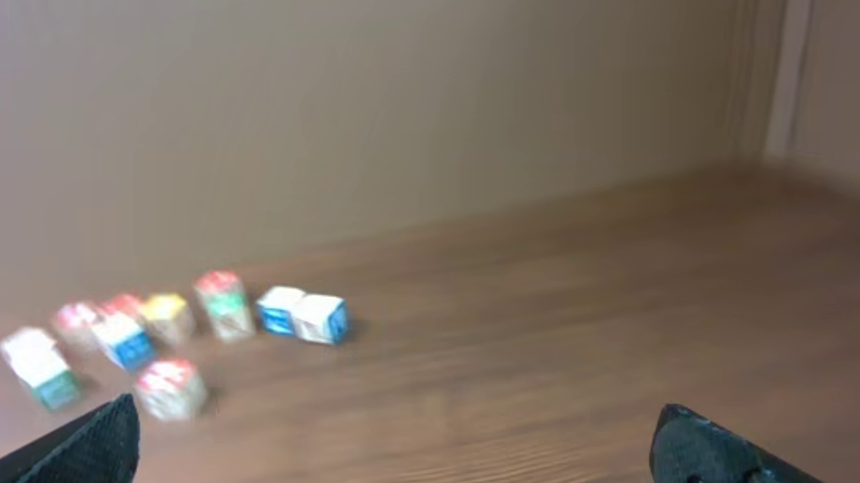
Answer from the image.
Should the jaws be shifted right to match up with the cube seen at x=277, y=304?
no
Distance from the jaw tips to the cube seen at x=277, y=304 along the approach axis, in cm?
33.0
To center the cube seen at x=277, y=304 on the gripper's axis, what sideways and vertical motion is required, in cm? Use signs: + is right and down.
(-10.6, 18.0)
